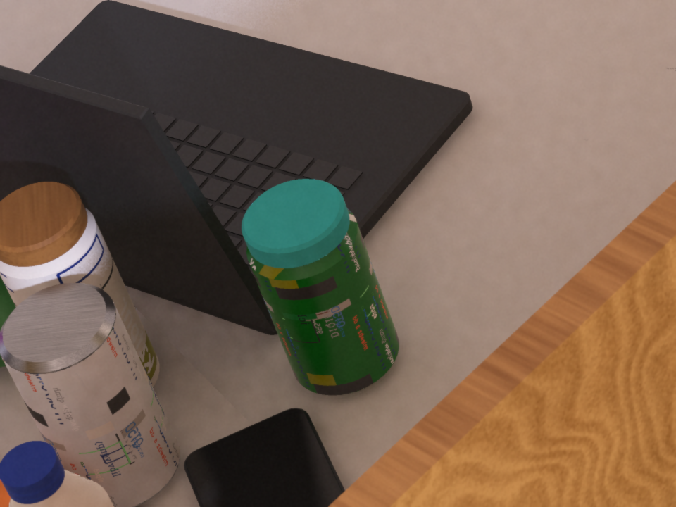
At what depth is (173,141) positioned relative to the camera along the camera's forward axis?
162.6 cm

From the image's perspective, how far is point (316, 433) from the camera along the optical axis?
55.71 inches

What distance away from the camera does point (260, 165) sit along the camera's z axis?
1.59 m

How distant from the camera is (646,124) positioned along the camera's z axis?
1.54m

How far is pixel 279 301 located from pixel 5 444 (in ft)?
0.67

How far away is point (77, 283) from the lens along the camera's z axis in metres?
1.38

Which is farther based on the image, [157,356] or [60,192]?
[157,356]

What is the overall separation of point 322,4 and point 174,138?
15.7cm

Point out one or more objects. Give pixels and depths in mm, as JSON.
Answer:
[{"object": "laptop", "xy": [222, 136], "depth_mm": 1616}]

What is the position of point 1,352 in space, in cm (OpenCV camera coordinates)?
(-17.9, 5.3, 136.2)

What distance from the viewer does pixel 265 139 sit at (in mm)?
1604

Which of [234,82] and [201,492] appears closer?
[201,492]

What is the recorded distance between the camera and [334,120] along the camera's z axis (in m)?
1.60

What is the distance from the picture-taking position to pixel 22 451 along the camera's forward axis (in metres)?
1.27

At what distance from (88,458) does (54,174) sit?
180 millimetres

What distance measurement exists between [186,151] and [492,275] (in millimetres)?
241

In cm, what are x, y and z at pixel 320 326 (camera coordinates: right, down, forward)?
(-1.0, 4.0, 139.9)

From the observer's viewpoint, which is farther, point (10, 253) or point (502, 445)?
point (10, 253)
